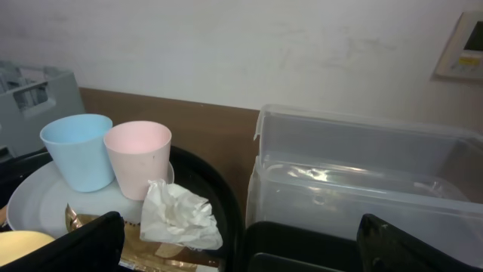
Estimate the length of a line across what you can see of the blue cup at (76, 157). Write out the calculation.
True size ≈ 9.9 cm
Opposite edges: (75, 115), (78, 190)
Apparent size = √((78 − 75)² + (190 − 115)²) = 75 px
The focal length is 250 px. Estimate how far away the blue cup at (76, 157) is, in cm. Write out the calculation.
Distance from the camera = focal length × true size / apparent size = 250 × 9.9 / 75 = 33.0 cm
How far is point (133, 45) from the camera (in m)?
0.598
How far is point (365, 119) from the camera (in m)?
0.380
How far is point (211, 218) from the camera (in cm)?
23.7
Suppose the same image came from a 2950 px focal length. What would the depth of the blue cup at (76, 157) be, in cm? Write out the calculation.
Distance from the camera = focal length × true size / apparent size = 2950 × 9.9 / 75 = 389.4 cm
